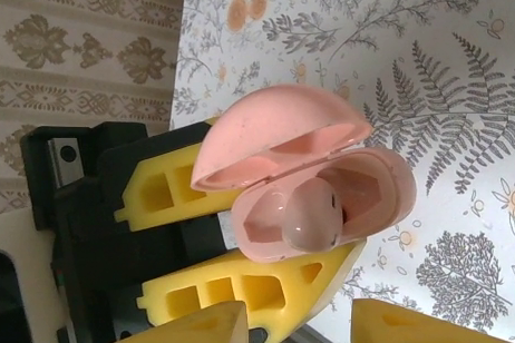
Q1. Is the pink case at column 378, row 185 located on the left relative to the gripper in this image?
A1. No

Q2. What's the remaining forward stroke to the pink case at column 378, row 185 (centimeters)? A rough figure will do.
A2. 2 cm

